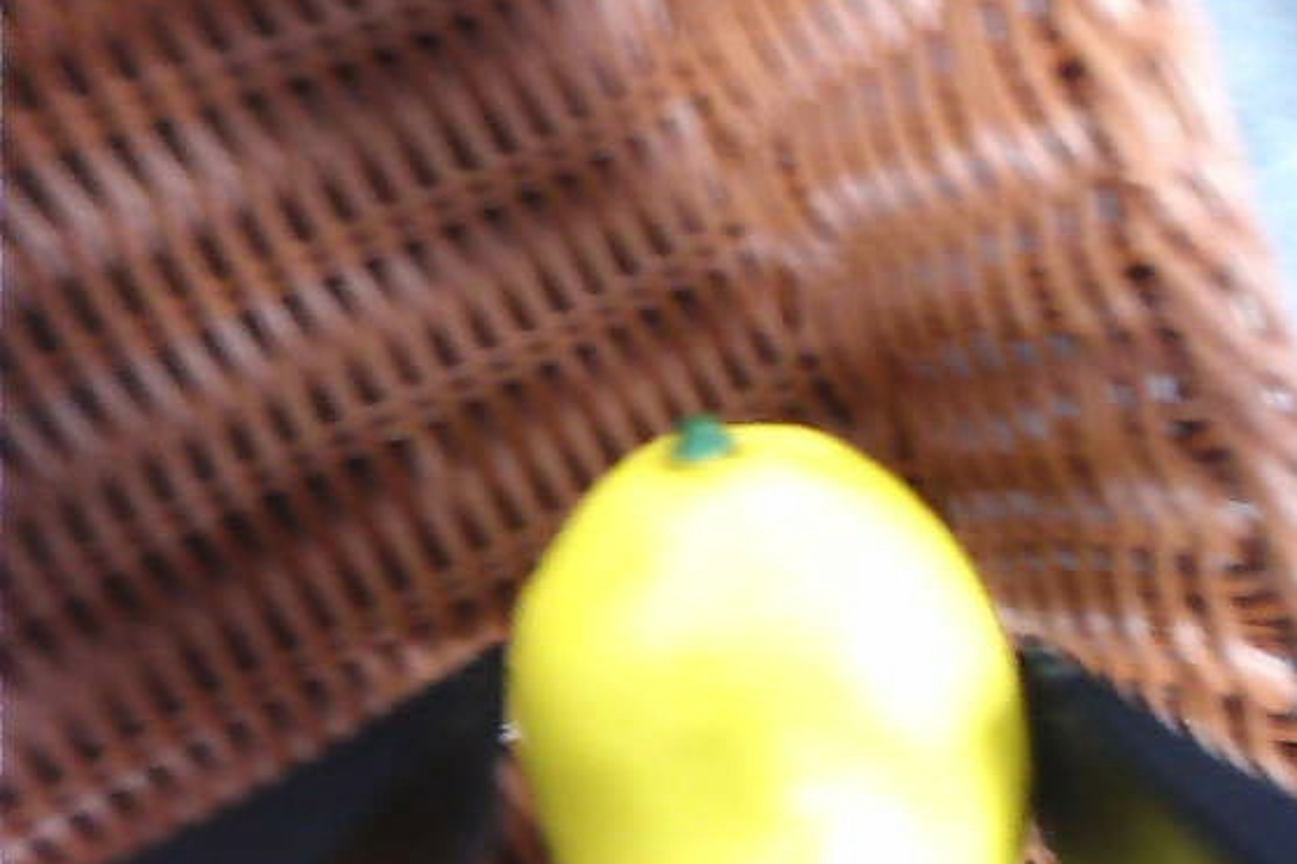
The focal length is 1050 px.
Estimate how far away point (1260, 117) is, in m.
0.180
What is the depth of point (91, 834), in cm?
13.8
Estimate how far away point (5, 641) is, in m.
0.131
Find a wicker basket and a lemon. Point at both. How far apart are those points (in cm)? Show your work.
Wicker basket: pixel (406, 201), depth ≈ 13.6 cm
Lemon: pixel (769, 709), depth ≈ 9.8 cm
Difference across the image ≈ 7.3 cm
Depth difference = 13.6 − 9.8 = 3.8 cm
Distance = √(difference across the image² + depth difference²) = √(7.3² + 3.8²) = 8.2 cm
